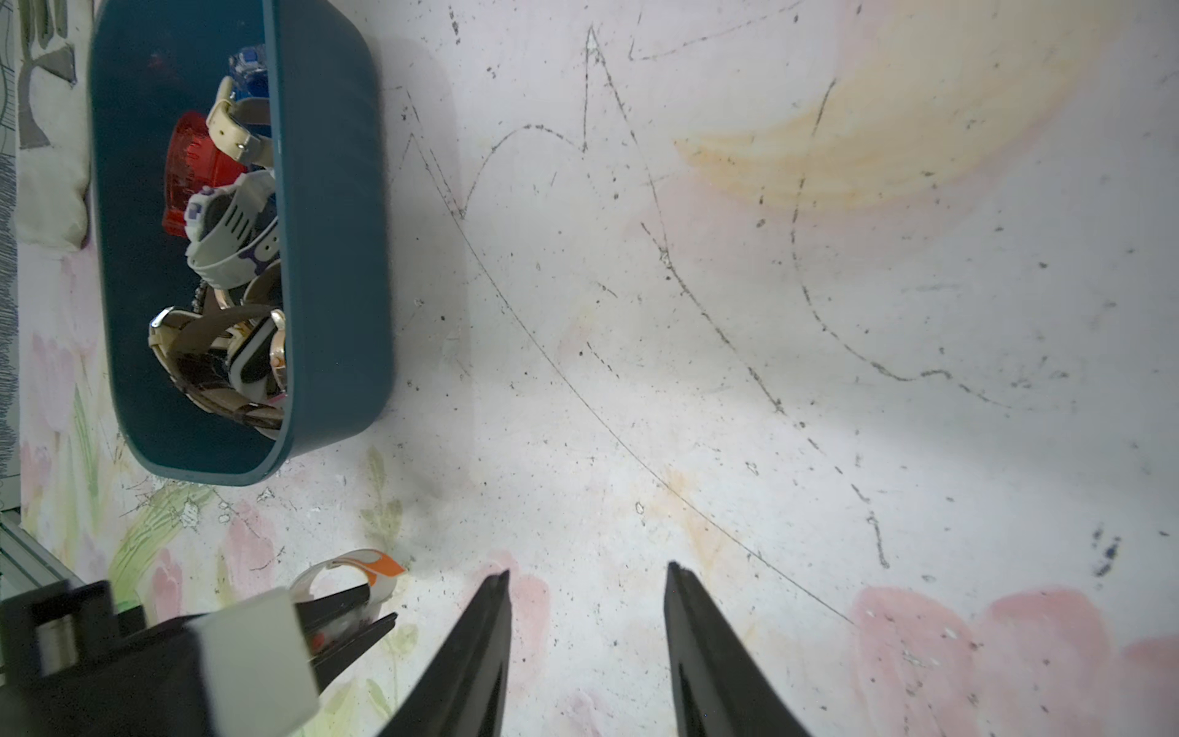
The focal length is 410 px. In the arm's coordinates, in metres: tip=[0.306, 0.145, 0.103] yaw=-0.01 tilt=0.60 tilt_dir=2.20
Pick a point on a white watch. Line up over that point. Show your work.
White watch: pixel (231, 223)
Where the gripper would land: (663, 488)
Offset right in the picture ≈ -0.211 m
Offset up in the picture ≈ 0.116 m
Picture right, in the arm's axes = (cos(yaw), sin(yaw)) = (cos(-0.01), sin(-0.01)) = (1.000, -0.010)
Picture up, in the arm's axes = (-sin(yaw), cos(yaw)) = (0.010, 1.000)
Move = offset right × picture right + offset up × picture up = -0.211 × (1.000, -0.010) + 0.116 × (0.010, 1.000) = (-0.210, 0.118) m
Goal = tip + move = (0.306, 0.145) + (-0.210, 0.118) = (0.096, 0.263) m
Length of the move = √((-0.210)² + 0.118²) = 0.241 m
Already lined up (within 0.02 m)? 0.241 ≥ 0.02, so no
